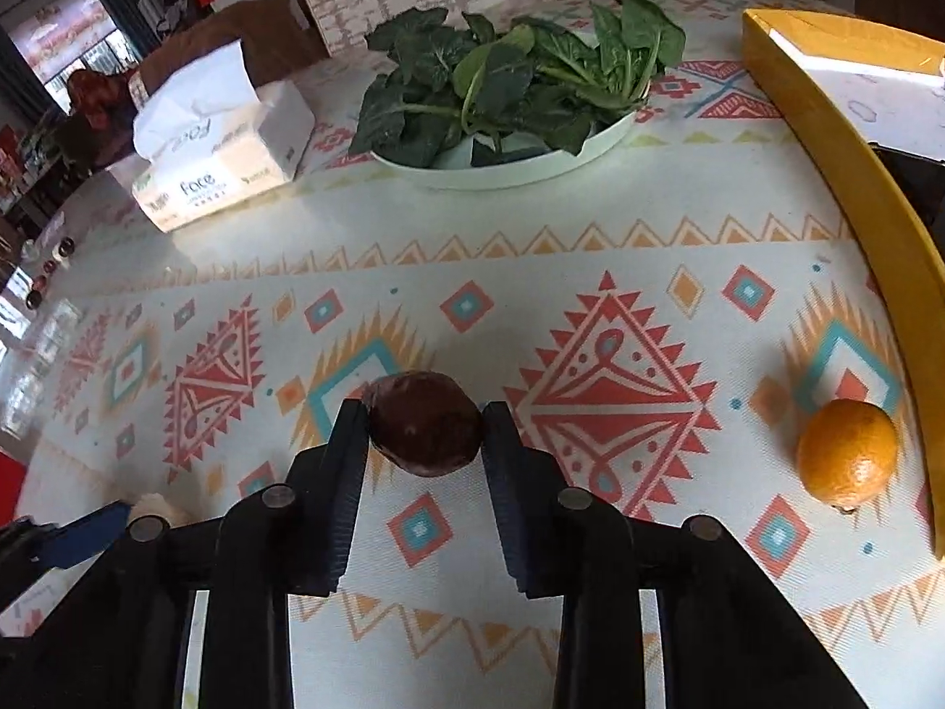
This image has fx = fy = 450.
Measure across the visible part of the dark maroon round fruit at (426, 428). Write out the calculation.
Physical size ≈ 2.9 cm
Edges: (402, 372), (446, 474)
Size in pixels = √((446 - 402)² + (474 - 372)²) = 111 px
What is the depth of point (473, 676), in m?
0.09
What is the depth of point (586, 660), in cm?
4.1
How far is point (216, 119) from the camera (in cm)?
28.6
